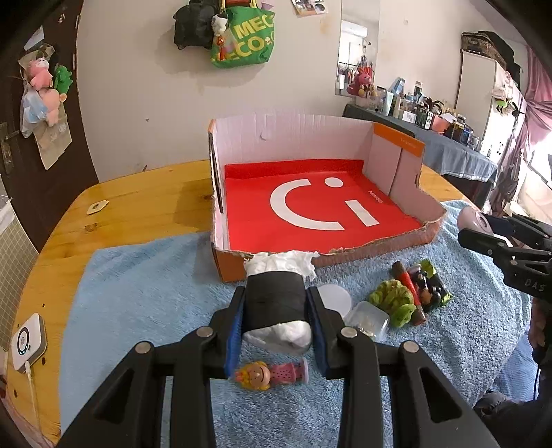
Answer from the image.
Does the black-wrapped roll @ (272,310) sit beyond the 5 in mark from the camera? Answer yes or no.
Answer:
No.
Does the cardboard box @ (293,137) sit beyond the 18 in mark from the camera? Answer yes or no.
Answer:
No.
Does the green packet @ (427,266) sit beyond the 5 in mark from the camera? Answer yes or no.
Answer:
Yes.
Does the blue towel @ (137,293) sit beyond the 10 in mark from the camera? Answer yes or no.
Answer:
No.
